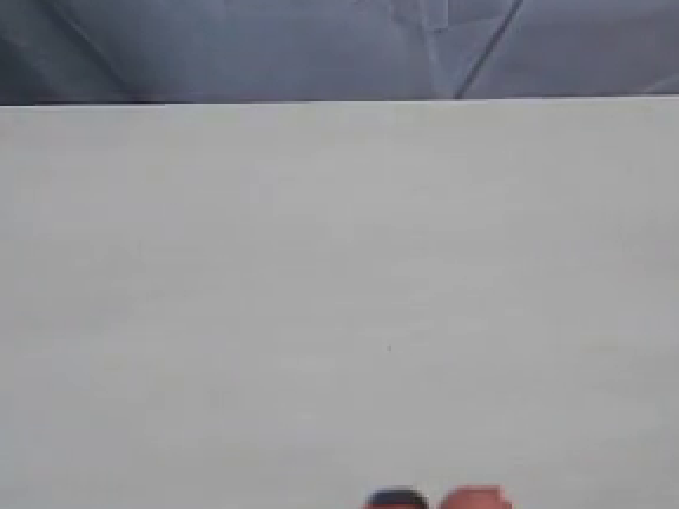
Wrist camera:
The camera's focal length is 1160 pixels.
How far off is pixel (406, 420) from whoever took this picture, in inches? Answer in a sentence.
From where the picture was taken, pixel (406, 420) is about 16.8 in away.
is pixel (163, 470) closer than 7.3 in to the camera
no
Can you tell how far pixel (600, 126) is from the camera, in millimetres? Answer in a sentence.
Pixel (600, 126) is at a depth of 659 mm.
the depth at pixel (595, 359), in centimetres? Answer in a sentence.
The depth of pixel (595, 359) is 45.8 cm.
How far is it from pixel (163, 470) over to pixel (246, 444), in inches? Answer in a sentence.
Pixel (246, 444) lies at a distance from pixel (163, 470) of about 1.2 in.
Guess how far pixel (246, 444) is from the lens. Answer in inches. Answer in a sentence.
Pixel (246, 444) has a depth from the camera of 16.4 in.
